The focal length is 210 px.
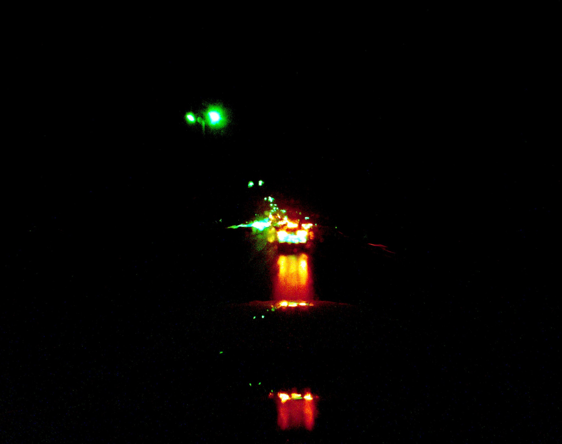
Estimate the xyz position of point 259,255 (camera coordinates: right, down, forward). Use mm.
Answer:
(-1154, 1585, 9681)

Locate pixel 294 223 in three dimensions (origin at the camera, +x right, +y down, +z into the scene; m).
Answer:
(0.54, 0.18, 11.93)

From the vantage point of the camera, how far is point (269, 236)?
253 feet

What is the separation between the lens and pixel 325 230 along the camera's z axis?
3095 cm

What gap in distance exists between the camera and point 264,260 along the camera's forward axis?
334 inches

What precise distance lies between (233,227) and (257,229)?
14.5m

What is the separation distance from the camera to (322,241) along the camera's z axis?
16.2 metres

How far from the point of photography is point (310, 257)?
29.7ft

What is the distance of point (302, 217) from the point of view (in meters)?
74.1

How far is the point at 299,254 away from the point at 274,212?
217 ft

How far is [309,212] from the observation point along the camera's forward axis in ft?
242

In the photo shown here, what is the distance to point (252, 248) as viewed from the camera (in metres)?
12.4

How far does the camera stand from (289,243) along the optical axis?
1158 centimetres

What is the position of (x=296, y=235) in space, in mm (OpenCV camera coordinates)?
(632, 788, 11593)
